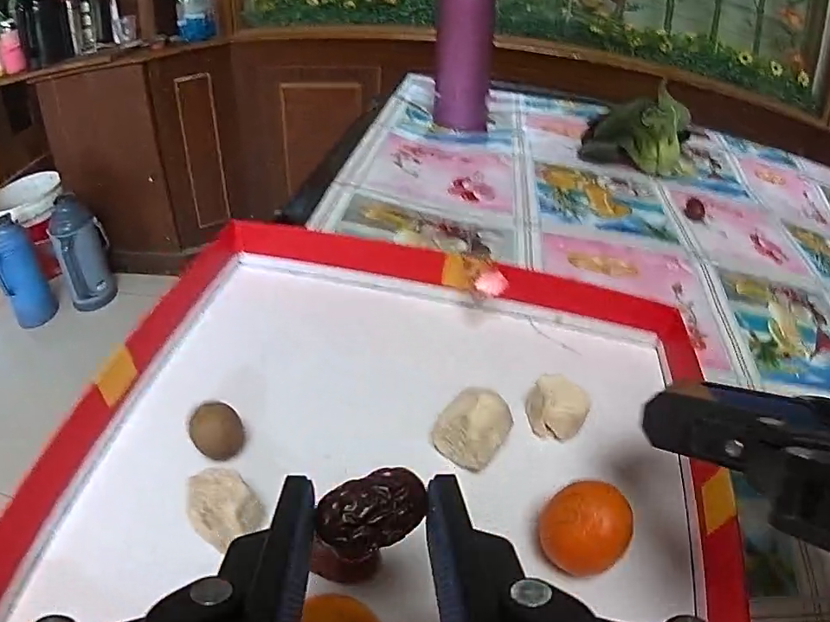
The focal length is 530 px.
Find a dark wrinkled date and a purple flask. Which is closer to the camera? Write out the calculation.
Dark wrinkled date: pixel (369, 513), depth ≈ 11.9 cm
Purple flask: pixel (466, 5), depth ≈ 44.7 cm
Depths: 11.9 < 44.7
Answer: dark wrinkled date
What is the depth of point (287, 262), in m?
0.31
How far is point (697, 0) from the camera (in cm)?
99.9
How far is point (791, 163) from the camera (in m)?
0.54
